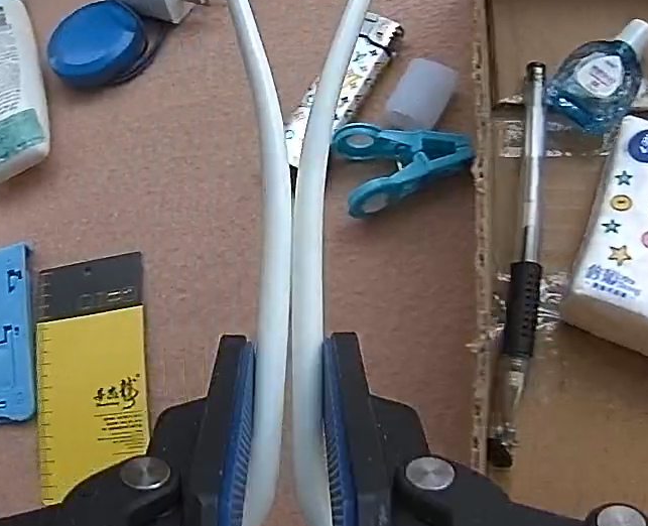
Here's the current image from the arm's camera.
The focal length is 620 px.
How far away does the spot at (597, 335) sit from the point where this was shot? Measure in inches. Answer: It's 7.3 inches away.
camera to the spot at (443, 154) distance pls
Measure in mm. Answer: The spot at (443, 154) sits about 229 millimetres away.
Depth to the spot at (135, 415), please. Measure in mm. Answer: Its depth is about 217 millimetres.
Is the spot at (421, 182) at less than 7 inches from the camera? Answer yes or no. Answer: No.
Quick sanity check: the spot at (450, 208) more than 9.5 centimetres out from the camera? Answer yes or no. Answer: Yes.
